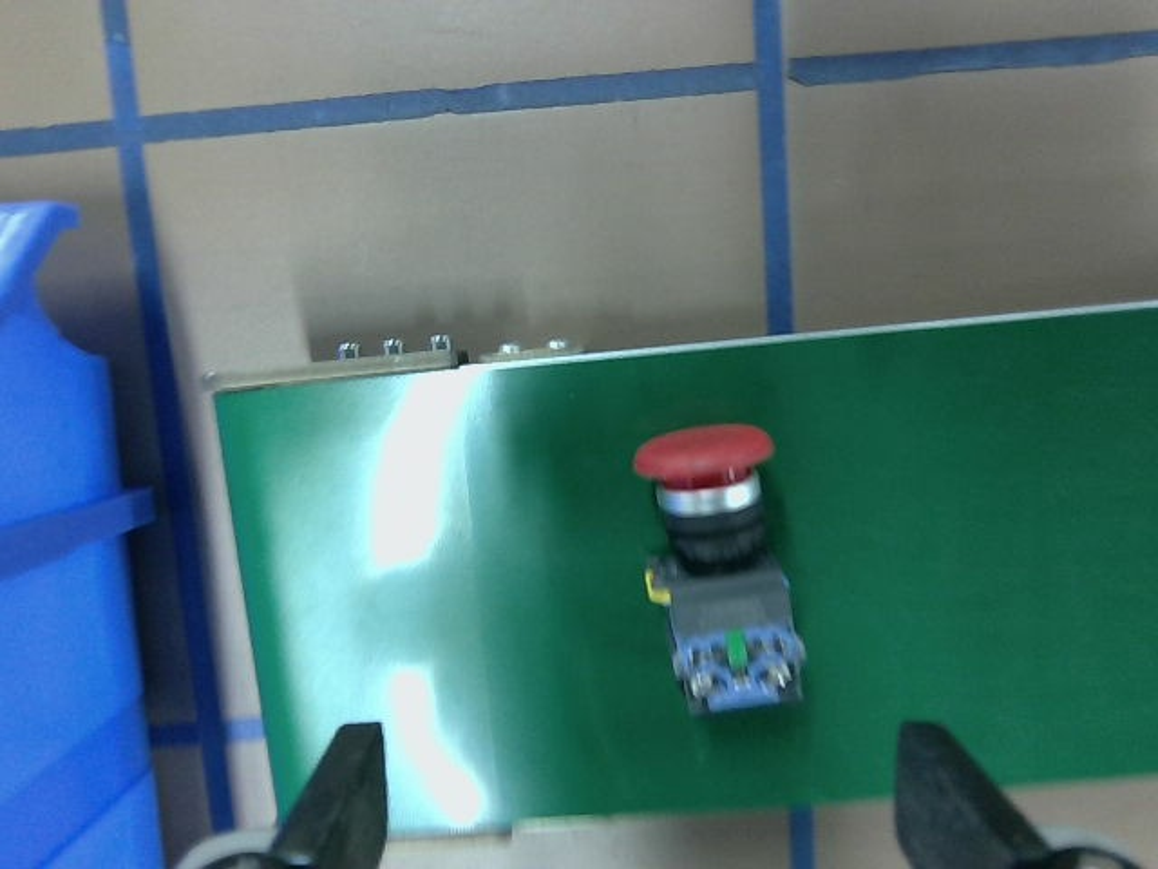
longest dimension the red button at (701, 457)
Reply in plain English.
Roughly 4.1 cm at its longest.

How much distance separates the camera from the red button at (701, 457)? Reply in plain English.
It's roughly 24.3 cm from the lens.

